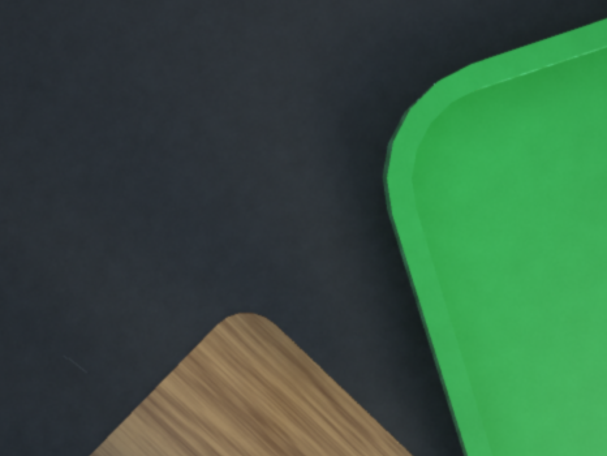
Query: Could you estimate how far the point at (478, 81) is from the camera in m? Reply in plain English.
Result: About 0.148 m from the camera.
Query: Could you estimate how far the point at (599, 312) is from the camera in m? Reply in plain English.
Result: About 0.162 m from the camera.
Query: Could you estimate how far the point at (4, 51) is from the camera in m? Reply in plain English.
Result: About 0.164 m from the camera.
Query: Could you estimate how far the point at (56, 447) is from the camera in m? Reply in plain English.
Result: About 0.174 m from the camera.
